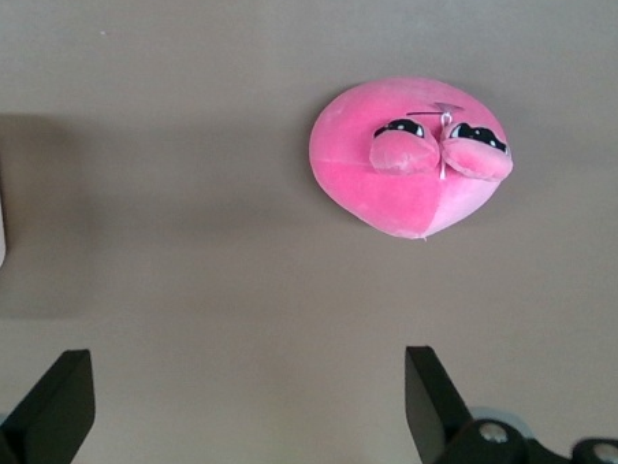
Should a rope on the dark-lidded eye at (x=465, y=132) be pulled rightwards to centre it in the frame?
1) no 2) yes
1)
Should a planner that only sees the left half of the picture be able to grasp the plush?
1) yes 2) no
2)
